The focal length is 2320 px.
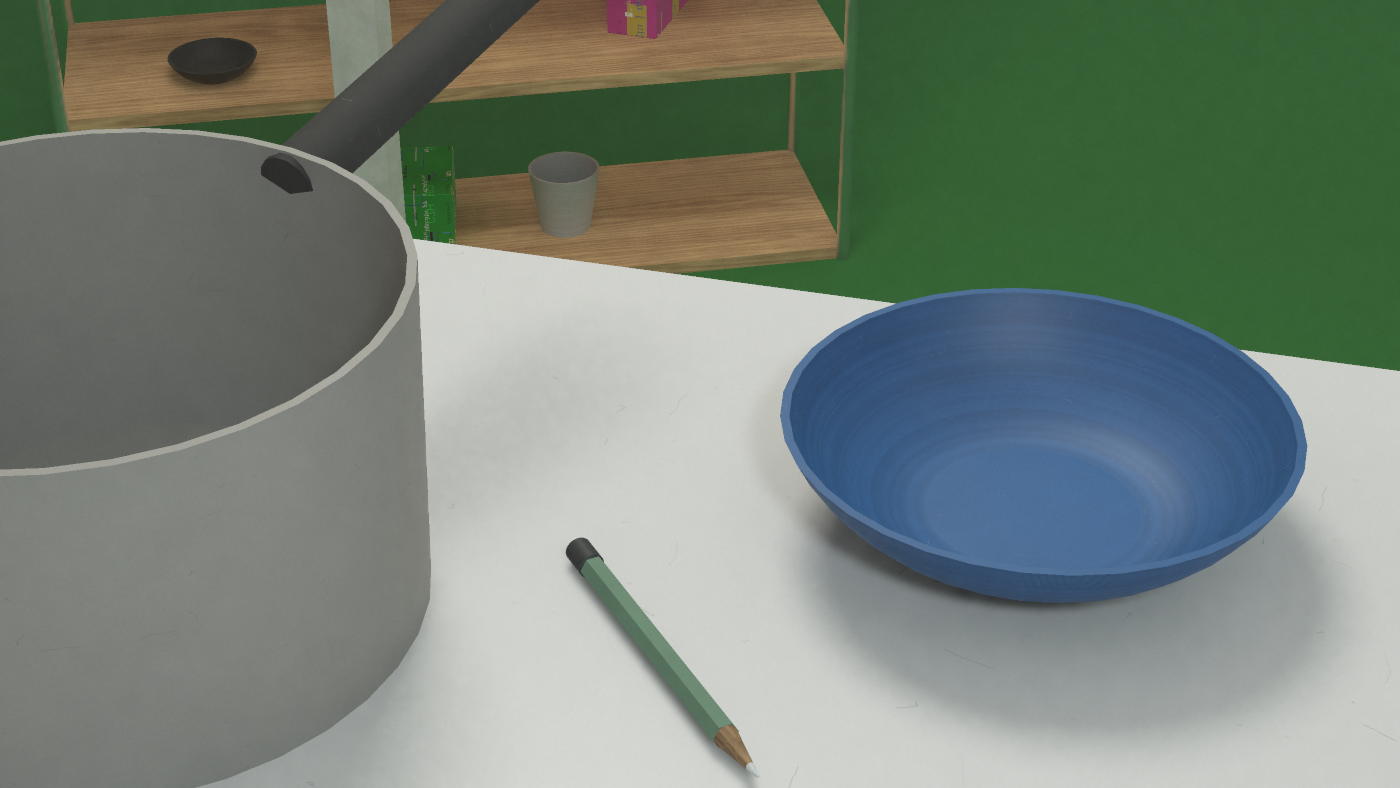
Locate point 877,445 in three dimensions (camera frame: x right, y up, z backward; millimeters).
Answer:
(60, -17, -787)

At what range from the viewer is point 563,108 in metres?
3.129

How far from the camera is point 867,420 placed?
0.791 m

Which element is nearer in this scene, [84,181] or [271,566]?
[271,566]

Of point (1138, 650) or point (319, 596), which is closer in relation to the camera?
point (319, 596)

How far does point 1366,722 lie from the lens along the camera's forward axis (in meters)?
0.684

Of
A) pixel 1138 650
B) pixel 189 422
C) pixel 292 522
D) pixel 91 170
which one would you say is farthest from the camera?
pixel 189 422

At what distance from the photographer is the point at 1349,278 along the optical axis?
2743mm

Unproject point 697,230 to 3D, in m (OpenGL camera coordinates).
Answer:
(-0.003, 0.198, -2.809)

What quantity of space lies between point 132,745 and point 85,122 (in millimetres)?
1967

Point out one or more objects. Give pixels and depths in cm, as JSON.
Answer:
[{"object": "bowl", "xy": [1042, 441], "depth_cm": 80.2}]

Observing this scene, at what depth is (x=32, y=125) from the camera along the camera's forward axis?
3.084 metres

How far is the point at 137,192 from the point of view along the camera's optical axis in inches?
30.12

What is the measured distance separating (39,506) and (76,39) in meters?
2.199

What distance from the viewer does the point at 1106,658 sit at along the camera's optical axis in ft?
2.326

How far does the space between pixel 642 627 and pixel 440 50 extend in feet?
0.705

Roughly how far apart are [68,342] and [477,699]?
20.7cm

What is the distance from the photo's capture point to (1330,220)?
2865mm
